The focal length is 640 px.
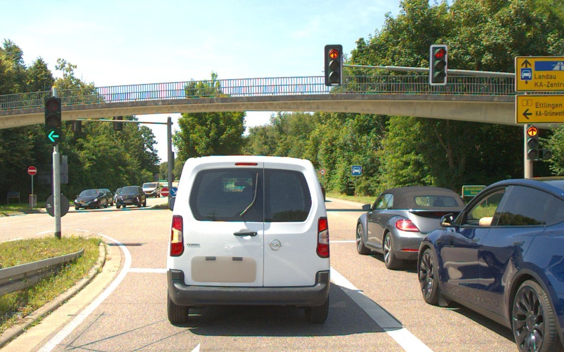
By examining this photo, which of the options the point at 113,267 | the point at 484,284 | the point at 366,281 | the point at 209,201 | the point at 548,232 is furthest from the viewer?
the point at 113,267

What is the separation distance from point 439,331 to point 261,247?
209 cm

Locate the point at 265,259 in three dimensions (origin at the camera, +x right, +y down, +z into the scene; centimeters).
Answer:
(-17, 82, 653)

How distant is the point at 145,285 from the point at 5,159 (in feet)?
179

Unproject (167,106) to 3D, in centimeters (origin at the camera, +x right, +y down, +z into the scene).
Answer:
(-700, -403, 3894)

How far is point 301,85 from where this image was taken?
119ft

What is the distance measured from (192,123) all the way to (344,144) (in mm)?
18645

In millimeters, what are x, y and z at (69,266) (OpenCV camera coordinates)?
(-3519, 1430, 10417)

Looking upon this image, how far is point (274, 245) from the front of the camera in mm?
6595

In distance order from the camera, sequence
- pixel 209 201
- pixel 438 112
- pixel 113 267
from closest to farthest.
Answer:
pixel 209 201 < pixel 113 267 < pixel 438 112

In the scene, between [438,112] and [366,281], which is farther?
[438,112]

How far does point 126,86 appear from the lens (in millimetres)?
38506

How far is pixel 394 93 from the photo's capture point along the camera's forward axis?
140 feet

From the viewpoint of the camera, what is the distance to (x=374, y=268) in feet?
39.2

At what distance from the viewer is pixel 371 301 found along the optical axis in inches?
332

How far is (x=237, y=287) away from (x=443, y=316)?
2.66 meters

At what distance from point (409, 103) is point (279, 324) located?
99.3 ft

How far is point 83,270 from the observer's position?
10448 millimetres

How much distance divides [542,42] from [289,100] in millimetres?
15285

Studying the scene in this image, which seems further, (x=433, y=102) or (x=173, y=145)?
(x=173, y=145)

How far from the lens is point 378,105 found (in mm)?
36210

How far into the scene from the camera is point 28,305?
7625 millimetres

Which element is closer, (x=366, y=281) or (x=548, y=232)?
(x=548, y=232)
